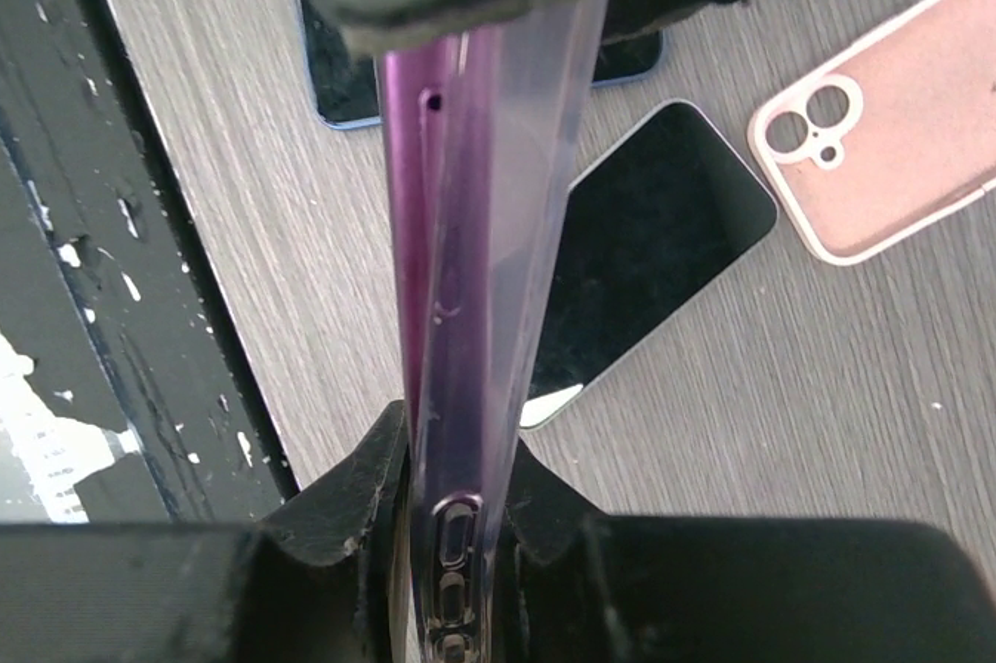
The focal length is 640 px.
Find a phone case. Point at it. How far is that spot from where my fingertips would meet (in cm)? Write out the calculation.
Where the fingertips would meet: at (447, 414), depth ≈ 14.9 cm
Phone case: at (961, 80), depth ≈ 24.7 cm
Ahead = object depth − fingertip depth = 24.7 − 14.9 = 9.8 cm
Right of the fingertips ≈ 19.8 cm
Down from the fingertips ≈ -11.9 cm
Total distance = √(ahead² + right² + down²) = √(9.8² + 19.8² + (-11.9)²) = 25.1 cm
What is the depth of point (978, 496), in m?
0.281
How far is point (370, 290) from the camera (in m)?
0.294
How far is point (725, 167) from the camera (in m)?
0.260
